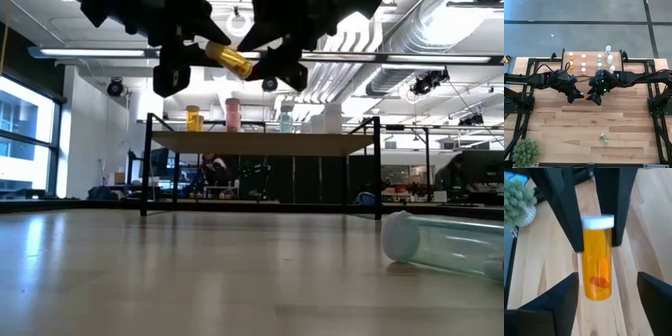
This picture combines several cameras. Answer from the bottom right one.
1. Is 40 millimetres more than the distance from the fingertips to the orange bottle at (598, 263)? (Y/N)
Y
